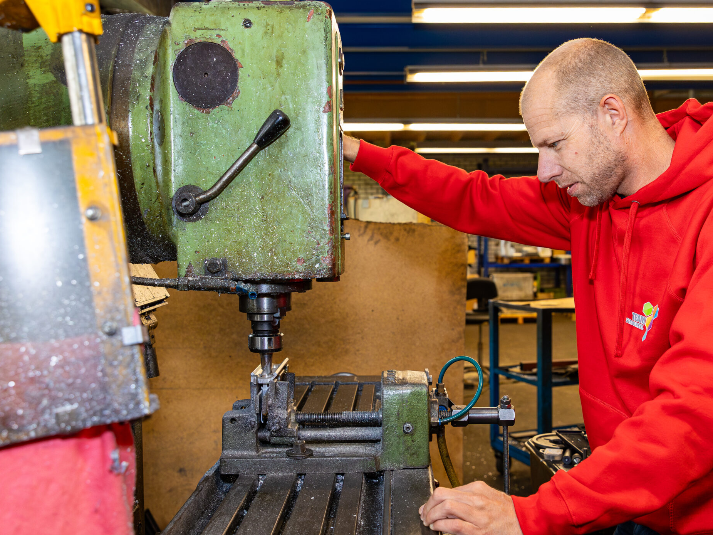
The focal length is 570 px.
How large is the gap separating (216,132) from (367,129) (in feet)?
14.6

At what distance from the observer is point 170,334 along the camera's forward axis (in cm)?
208

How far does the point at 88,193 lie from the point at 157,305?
835 millimetres

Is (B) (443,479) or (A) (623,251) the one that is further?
(B) (443,479)

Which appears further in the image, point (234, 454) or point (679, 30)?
point (679, 30)

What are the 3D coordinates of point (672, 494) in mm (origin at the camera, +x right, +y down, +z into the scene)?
(412, 295, 708)

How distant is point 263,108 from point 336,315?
1358mm

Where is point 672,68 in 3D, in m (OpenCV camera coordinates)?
(2.05, -1.29, 3.54)

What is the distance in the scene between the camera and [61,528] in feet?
1.58

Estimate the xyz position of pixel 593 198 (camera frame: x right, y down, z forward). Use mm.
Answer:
(439, -128, 1025)

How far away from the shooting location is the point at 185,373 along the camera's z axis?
2086 mm

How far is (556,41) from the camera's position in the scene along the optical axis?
13.0ft

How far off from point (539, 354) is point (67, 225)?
2304mm

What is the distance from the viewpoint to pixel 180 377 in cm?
209

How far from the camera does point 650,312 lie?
920 mm

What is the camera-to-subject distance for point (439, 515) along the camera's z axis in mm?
730

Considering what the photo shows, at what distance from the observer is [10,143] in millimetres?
470

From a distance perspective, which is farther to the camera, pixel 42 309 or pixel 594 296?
pixel 594 296

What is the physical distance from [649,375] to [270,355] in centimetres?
59

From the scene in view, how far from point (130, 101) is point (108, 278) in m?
0.42

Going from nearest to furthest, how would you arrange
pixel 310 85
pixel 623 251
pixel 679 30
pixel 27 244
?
pixel 27 244 < pixel 310 85 < pixel 623 251 < pixel 679 30

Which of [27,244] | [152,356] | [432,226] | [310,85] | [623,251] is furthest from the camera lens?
[432,226]

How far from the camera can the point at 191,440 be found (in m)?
2.10
